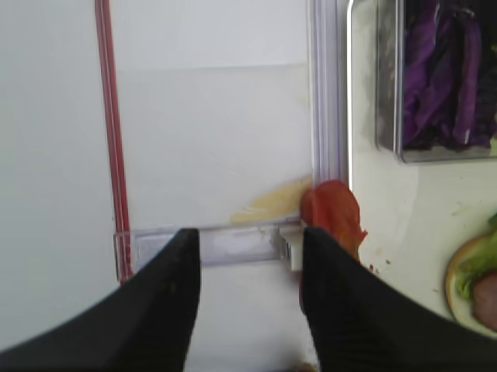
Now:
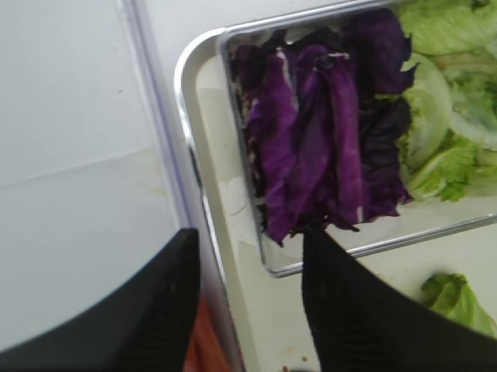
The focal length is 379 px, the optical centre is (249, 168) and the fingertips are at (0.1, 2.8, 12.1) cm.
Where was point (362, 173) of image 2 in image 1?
[475, 102]
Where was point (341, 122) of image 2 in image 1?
[468, 58]
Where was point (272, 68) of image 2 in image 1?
[428, 5]
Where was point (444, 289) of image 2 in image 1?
out of view
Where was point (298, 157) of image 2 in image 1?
[429, 82]
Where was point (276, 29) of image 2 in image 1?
out of view
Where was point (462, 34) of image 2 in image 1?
out of view
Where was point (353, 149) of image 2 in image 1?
[473, 82]
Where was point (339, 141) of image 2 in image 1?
[465, 73]
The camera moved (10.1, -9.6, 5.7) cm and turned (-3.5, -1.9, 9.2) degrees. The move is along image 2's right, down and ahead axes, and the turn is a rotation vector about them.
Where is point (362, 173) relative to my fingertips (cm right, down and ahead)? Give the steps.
Match in image 1: (475, 102)
Lens distortion: small
Without the rotation = (475, 102) rotated by (3.5, 1.9, -9.2) degrees = (480, 39)
Parallax in y = 39 - 173 = -134 px
Pixels from centre = 39 - 168 = -129 px
Depth = (focal length * move down - pixels from centre * move ahead) / parallax = (379 * (-9.6) - (-129) * 5.7) / (-134) = (-3638.4 - (-735.3)) / (-134) = -2903.1 / (-134) = 21.7 cm
Right of the camera = (x - centre x) * depth / focal length = (362 - 249) * 21.7 / 379 = 6.5 cm
Down from the camera = (y - centre y) * depth / focal length = (173 - 168) * 21.7 / 379 = 0.3 cm
From the fingertips = (right, down, depth) - fingertips = (6.5, 0.3, 21.7) - (0.1, 2.8, 12.1) = (6.4, -2.5, 9.6) cm
Would the fingertips close on that exact spot? no
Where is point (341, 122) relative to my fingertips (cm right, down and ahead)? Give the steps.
Match in image 1: (468, 58)
Lens distortion: small
Without the rotation = (468, 58) rotated by (3.5, 1.9, -9.2) degrees = (467, -6)
Parallax in y = -6 - 122 = -128 px
Pixels from centre = -6 - 168 = -174 px
Depth = (focal length * move down - pixels from centre * move ahead) / parallax = (379 * (-9.6) - (-174) * 5.7) / (-128) = (-3638.4 - (-991.8)) / (-128) = -2646.6 / (-128) = 20.7 cm
Right of the camera = (x - centre x) * depth / focal length = (341 - 249) * 20.7 / 379 = 5.0 cm
Down from the camera = (y - centre y) * depth / focal length = (122 - 168) * 20.7 / 379 = -2.5 cm
From the fingertips = (right, down, depth) - fingertips = (5.0, -2.5, 20.7) - (0.1, 2.8, 12.1) = (4.9, -5.3, 8.6) cm
Would the fingertips close on that exact spot? no
